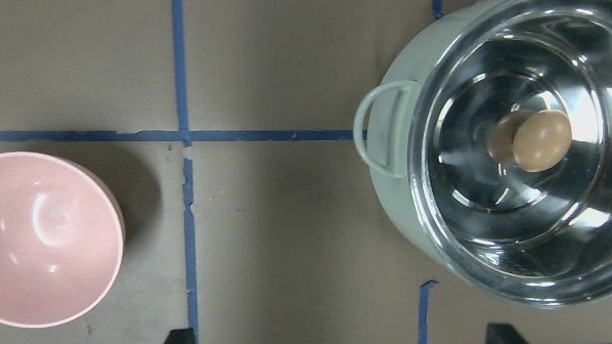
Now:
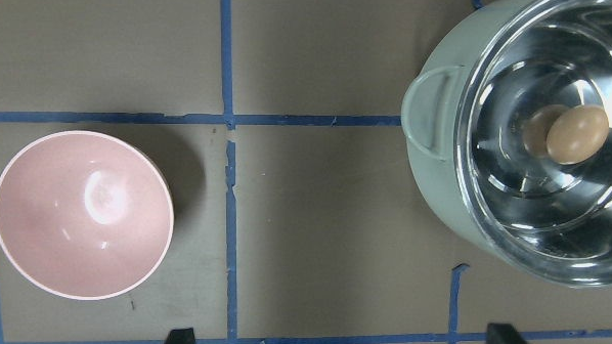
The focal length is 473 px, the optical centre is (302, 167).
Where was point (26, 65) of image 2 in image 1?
out of view
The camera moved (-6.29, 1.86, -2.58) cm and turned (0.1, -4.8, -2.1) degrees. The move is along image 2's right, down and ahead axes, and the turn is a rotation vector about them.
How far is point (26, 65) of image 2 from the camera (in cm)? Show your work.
Match in image 1: out of view, so can't triangulate
Estimated depth: about 47.7 cm
